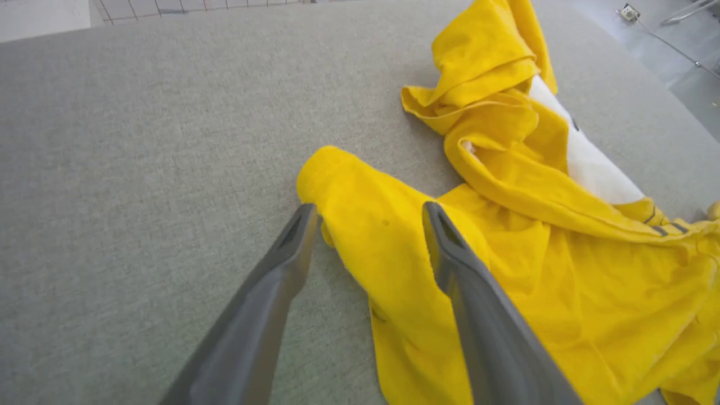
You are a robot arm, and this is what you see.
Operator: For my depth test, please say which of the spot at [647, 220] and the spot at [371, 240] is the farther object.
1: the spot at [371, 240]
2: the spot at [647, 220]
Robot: 2
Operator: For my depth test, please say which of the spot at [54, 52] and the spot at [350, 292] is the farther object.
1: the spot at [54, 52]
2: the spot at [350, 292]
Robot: 1
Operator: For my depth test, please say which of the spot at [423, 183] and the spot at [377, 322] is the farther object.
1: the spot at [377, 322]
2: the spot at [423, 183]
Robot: 2
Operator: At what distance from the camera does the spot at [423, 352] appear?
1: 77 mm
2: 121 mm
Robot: 2
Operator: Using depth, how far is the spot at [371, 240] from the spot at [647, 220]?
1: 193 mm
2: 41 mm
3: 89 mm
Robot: 1
